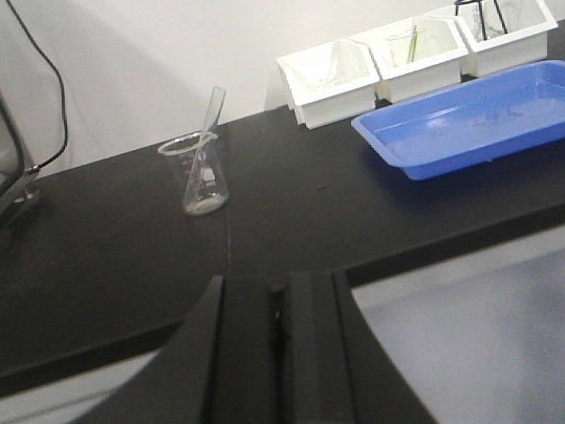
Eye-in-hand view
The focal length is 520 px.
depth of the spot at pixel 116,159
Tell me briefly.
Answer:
That's 114.9 centimetres.
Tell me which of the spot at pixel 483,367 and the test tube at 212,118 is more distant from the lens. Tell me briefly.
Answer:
The spot at pixel 483,367.
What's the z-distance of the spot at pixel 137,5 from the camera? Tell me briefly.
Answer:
107.3 centimetres from the camera.
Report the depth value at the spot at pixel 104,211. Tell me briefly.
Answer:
The depth is 83.9 centimetres.
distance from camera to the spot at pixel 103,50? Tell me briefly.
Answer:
Somewhere near 110.0 centimetres.
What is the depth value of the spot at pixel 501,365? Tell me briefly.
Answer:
It's about 104.7 centimetres away.
